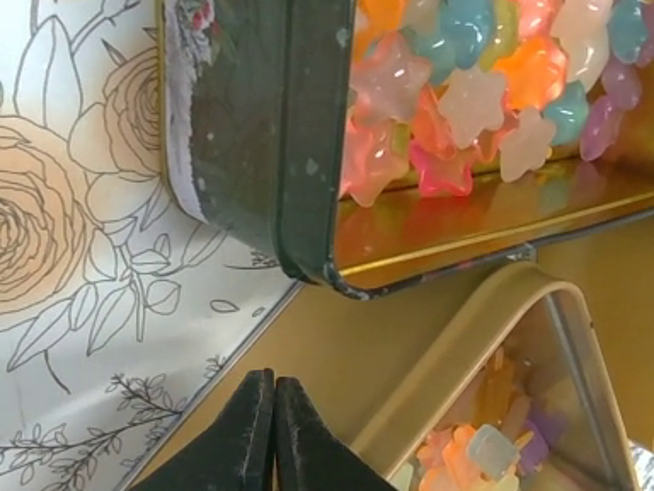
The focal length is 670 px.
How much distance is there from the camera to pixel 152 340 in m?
0.155

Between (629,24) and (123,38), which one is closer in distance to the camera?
(123,38)

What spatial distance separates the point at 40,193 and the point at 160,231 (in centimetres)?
2.8

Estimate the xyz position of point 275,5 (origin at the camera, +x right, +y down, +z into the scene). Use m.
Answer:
(-0.008, -0.035, 0.102)

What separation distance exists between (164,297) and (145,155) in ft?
0.111

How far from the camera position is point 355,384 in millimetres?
147

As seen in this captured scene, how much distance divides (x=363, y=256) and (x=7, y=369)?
0.254 feet

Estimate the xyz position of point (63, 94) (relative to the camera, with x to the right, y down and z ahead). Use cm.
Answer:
(-5.0, -2.8, 12.6)

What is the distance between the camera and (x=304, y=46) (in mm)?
99

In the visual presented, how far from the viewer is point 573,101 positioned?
0.208 m

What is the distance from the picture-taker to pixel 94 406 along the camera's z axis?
0.150 m

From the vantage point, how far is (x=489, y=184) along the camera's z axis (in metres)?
0.192

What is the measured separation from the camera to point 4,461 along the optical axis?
0.139 m

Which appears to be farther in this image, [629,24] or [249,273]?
[629,24]

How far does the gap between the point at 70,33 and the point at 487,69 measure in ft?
0.348

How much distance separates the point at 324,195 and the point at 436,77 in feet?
0.267

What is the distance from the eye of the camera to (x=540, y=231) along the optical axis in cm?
16.5

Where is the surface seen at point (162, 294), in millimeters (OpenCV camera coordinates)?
(-38, 11, 154)

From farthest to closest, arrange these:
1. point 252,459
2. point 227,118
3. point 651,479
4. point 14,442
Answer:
point 651,479, point 14,442, point 227,118, point 252,459

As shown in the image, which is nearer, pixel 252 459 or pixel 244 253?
pixel 252 459

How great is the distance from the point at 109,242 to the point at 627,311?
0.174 meters

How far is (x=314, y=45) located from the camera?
9.8 cm

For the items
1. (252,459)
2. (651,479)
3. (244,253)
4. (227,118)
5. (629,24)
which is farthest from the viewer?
(651,479)
